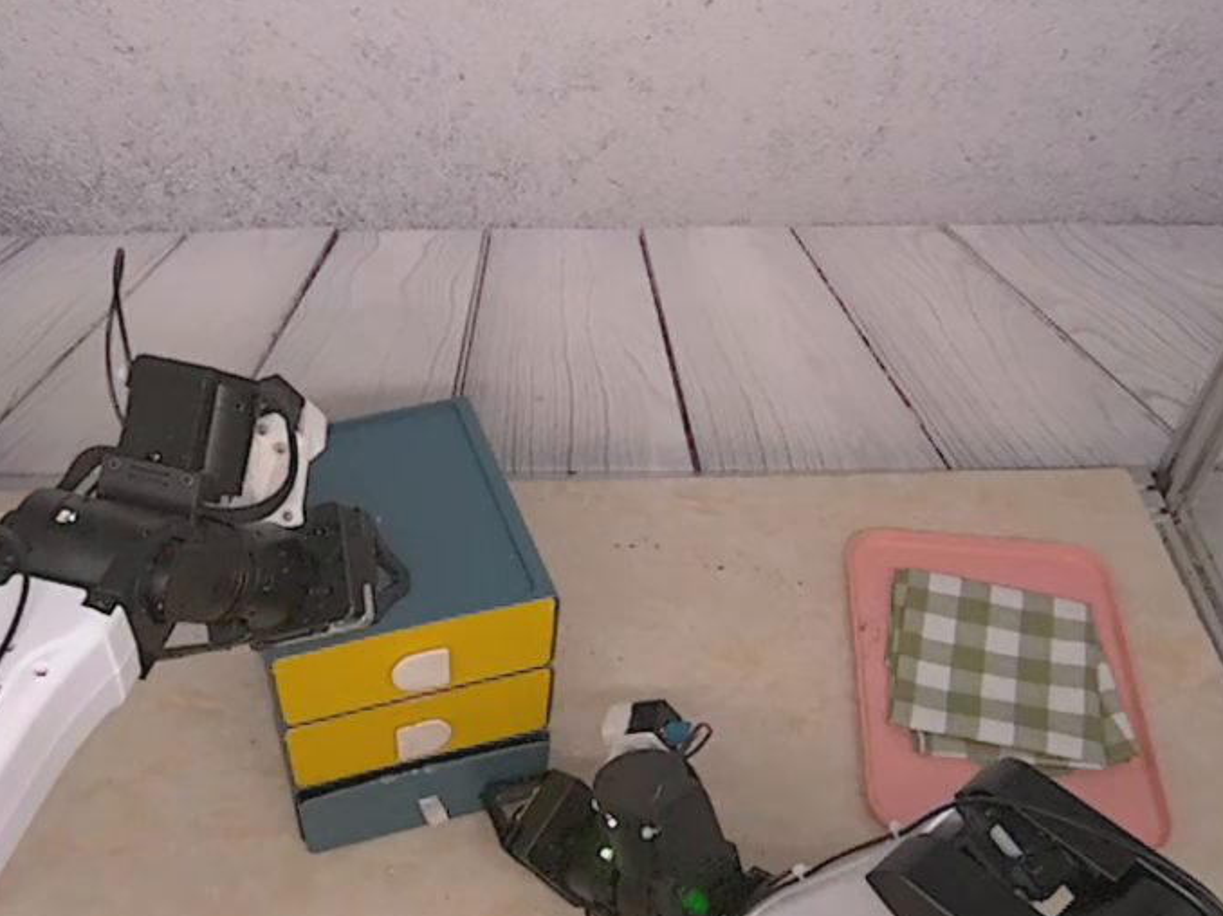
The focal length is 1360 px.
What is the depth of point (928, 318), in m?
1.154
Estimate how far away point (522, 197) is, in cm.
106.3
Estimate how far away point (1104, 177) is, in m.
1.043
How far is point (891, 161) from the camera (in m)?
1.033
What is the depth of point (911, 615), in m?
1.114
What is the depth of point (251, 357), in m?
1.178
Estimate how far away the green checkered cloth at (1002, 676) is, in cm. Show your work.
Real span ~ 18.3 cm
Opposite edges: (882, 662), (1122, 689)
Apparent span = sqrt((1122 - 882)**2 + (689 - 662)**2) = 242 px
Distance from the camera = focal length * real span / apparent span = 1360 * 18.3 / 242 = 102.8 cm
